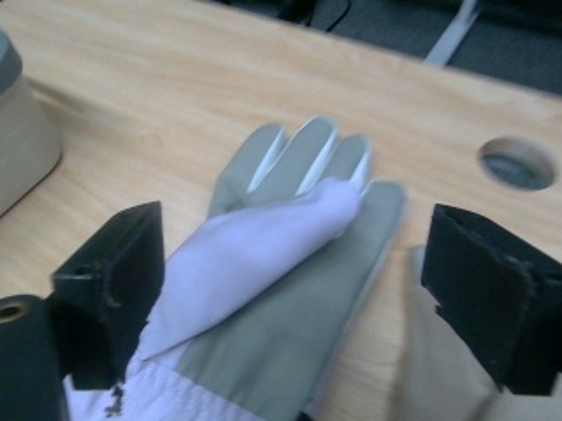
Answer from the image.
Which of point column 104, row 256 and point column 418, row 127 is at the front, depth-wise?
Point column 104, row 256

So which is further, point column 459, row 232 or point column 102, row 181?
Point column 102, row 181

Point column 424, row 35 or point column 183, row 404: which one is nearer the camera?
Point column 183, row 404

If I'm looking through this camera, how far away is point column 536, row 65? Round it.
About 52 inches

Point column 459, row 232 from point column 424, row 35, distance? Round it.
About 63 inches

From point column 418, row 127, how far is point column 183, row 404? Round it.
About 10 inches

